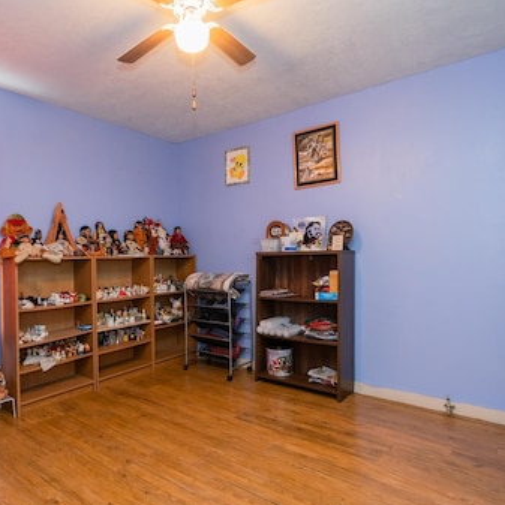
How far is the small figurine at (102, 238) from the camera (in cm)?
377.9
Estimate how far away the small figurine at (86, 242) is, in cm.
364.6
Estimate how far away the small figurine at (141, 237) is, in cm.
410.0
